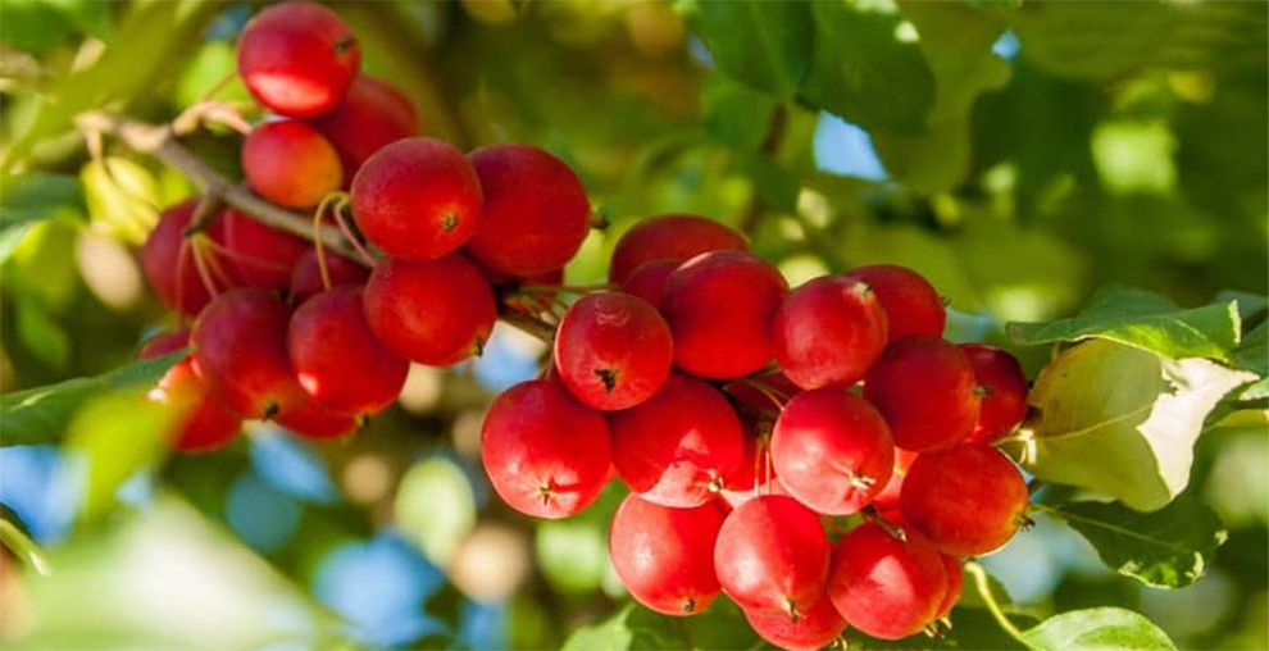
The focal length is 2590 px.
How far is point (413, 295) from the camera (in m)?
0.449
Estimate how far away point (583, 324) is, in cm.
42.4
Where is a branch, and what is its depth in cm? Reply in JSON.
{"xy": [241, 196], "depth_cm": 50.5}
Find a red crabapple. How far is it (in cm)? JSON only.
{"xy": [669, 242], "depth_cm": 46.6}
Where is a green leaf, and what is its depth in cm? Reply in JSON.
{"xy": [1122, 420], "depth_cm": 44.4}
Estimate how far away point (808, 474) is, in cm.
41.2
